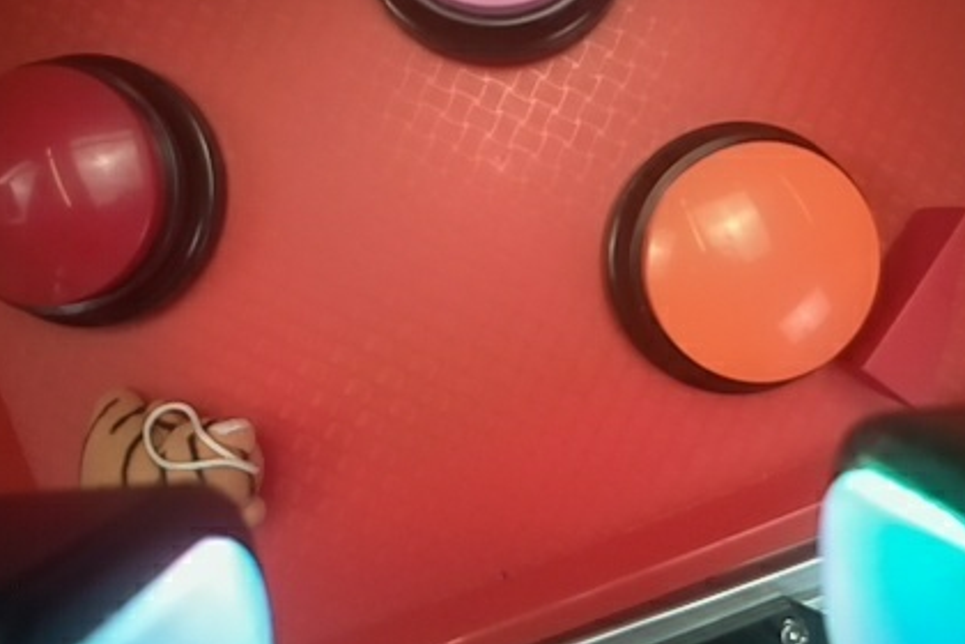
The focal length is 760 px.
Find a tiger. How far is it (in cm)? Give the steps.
Location: (173, 445)
Edges: (88, 433), (262, 474)
Apparent size = sqrt((262 - 88)^2 + (474 - 433)^2) = 179 px
True size ≈ 5.6 cm
Depth = focal length * true size / apparent size = 760 * 5.6 / 179 = 23.8 cm
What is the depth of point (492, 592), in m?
0.256
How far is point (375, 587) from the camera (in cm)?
25.4
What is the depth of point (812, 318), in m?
0.223
